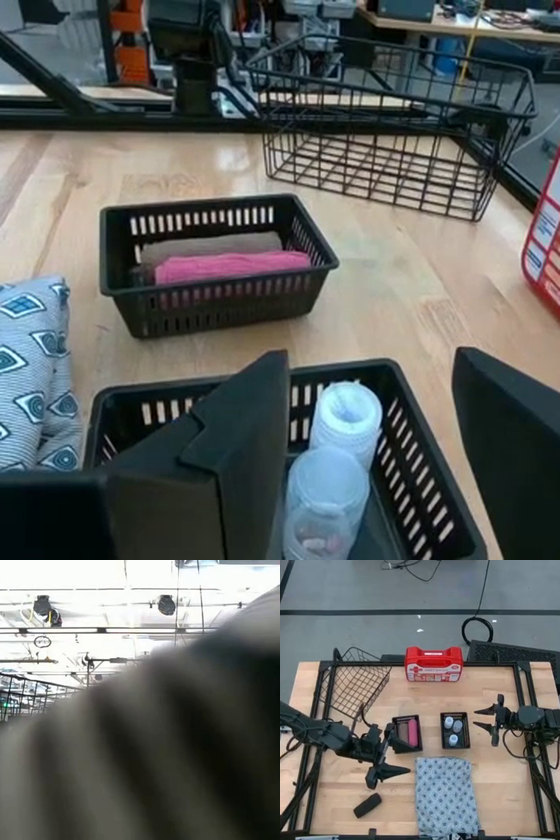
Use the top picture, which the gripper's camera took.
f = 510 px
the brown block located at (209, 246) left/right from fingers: 0.100 m to the left
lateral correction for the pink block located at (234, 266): 0.073 m to the left
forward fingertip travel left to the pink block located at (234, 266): 0.237 m
